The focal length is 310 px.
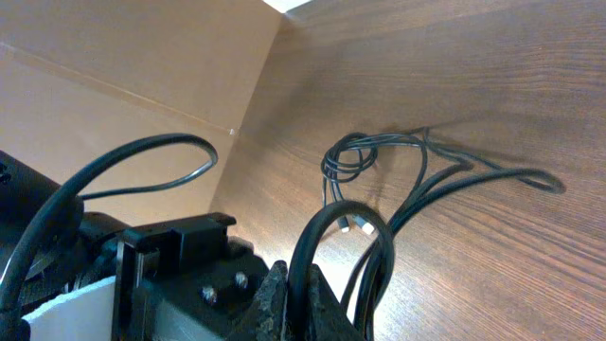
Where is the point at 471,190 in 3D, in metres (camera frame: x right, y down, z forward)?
(0.194, 0.025, 0.348)

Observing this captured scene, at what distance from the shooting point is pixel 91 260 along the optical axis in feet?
0.603

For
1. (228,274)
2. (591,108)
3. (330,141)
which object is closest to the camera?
(228,274)

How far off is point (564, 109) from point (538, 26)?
110mm

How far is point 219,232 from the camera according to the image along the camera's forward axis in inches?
6.72

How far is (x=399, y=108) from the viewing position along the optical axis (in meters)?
0.473

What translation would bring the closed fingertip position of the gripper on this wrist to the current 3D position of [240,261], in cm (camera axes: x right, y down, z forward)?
(-3.3, 1.7, 7.6)

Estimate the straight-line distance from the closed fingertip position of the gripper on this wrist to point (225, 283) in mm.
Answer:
71

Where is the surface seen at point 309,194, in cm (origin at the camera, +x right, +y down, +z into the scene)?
(1.6, 4.9, 59.6)

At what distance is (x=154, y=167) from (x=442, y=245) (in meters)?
0.821

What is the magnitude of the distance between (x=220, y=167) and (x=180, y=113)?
211 mm

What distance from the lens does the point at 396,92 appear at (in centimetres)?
48.7

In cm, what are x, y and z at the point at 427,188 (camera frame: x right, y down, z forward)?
(16.1, 2.5, 38.9)

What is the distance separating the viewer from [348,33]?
0.648m

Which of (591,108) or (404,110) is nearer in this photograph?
(591,108)

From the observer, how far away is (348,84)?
597 millimetres

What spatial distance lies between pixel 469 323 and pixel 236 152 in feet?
2.593

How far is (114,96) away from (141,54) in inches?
5.18

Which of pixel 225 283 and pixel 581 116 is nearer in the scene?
pixel 225 283

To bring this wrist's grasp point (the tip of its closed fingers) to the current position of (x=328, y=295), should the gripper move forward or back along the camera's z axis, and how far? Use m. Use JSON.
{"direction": "back", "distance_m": 0.022}

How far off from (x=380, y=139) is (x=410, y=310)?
245 millimetres

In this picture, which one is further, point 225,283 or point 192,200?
point 192,200

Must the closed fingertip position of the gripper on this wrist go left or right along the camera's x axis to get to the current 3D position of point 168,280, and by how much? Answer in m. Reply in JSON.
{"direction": "left", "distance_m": 0.060}

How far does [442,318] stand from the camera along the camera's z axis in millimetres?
331

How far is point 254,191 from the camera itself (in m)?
0.793

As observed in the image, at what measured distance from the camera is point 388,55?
527mm

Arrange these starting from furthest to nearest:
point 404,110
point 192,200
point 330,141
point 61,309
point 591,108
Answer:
1. point 192,200
2. point 330,141
3. point 404,110
4. point 591,108
5. point 61,309
